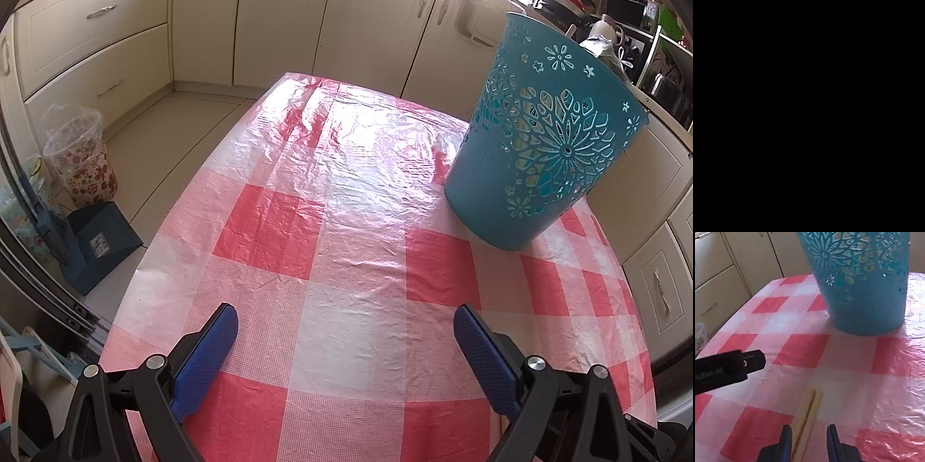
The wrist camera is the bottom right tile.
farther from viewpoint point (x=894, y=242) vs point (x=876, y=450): point (x=894, y=242)
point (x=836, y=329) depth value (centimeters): 24.1
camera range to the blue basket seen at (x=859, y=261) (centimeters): 15.7
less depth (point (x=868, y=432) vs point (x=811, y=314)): point (x=868, y=432)
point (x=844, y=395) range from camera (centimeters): 16.1
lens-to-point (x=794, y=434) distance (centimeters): 14.1
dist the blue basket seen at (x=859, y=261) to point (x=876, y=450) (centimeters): 15.4
